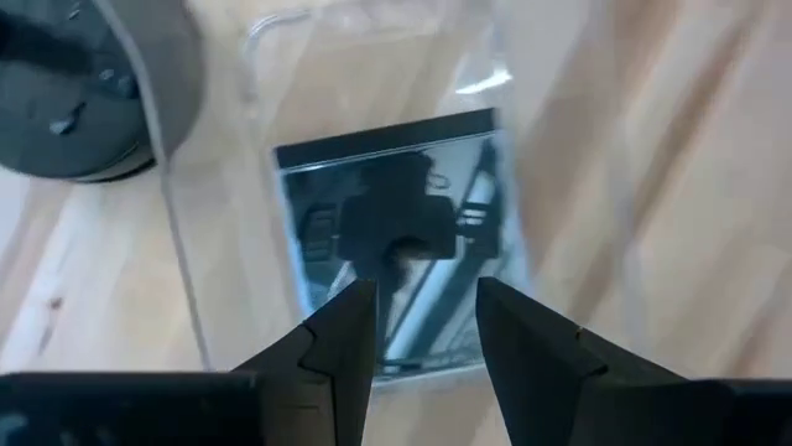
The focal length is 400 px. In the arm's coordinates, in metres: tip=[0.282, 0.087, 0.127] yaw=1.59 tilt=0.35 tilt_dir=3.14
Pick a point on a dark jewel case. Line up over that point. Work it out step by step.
Dark jewel case: pixel (395, 284)
Where the gripper would land: (416, 261)
Offset right in the image ≈ -0.012 m
Offset up in the image ≈ -0.013 m
Image right, in the arm's axes = (cos(yaw), sin(yaw)) = (cos(1.59), sin(1.59)) = (-0.019, 1.000)
Image up, in the arm's axes = (-sin(yaw), cos(yaw)) = (-1.000, -0.019)
Move = offset right × image right + offset up × image up = -0.012 × (-0.019, 1.000) + (-0.013) × (-1.000, -0.019) = (0.013, -0.012) m
Goal = tip + move = (0.282, 0.087) + (0.013, -0.012) = (0.295, 0.075) m
Length of the move = √(0.013² + (-0.012)²) = 0.018 m
Already lined up (within 0.02 m)? 0.018 < 0.02, so yes
